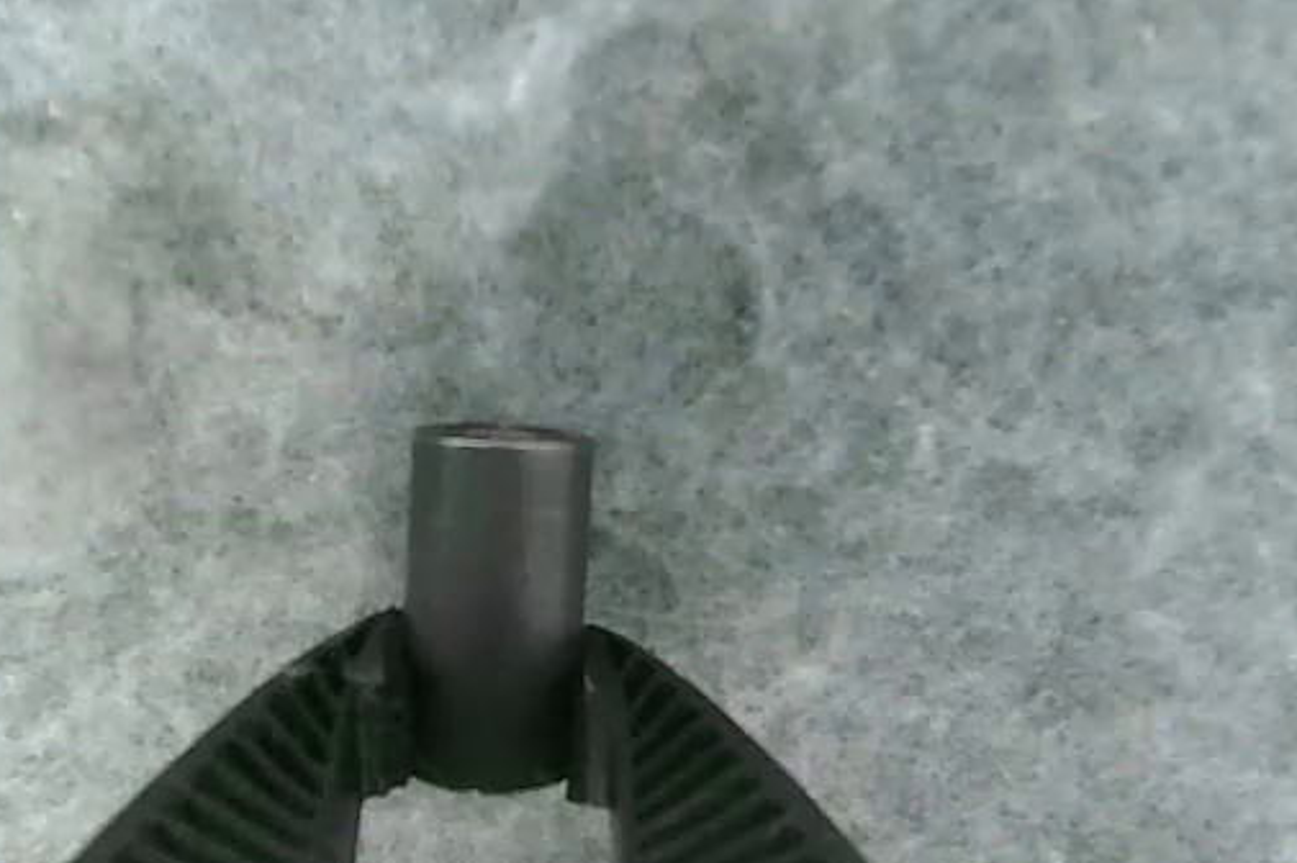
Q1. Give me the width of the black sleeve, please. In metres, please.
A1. 0.018m.

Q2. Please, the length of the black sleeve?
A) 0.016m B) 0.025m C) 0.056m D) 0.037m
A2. D

